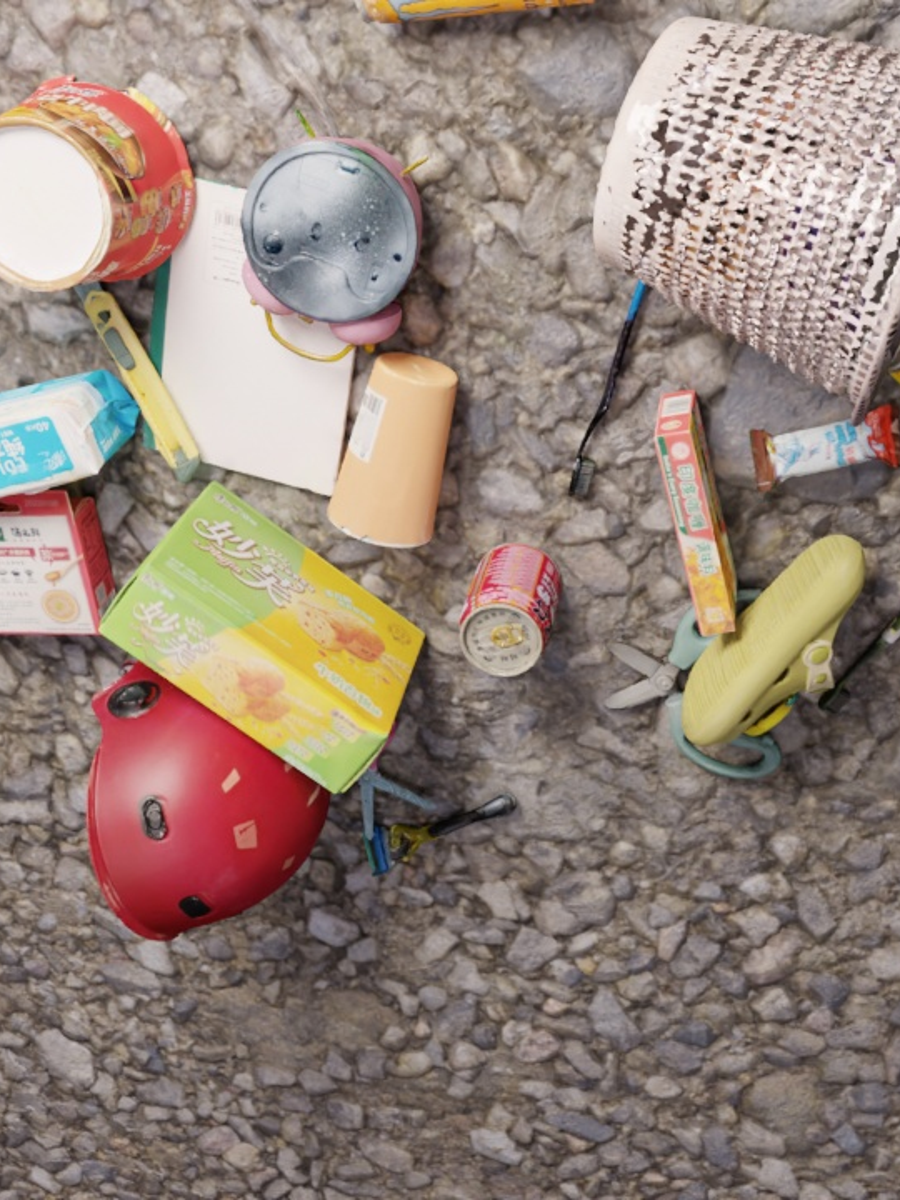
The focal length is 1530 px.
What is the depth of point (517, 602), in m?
1.086
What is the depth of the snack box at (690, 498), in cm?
107.0
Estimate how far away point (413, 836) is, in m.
1.262
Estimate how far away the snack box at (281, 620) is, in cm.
112.1
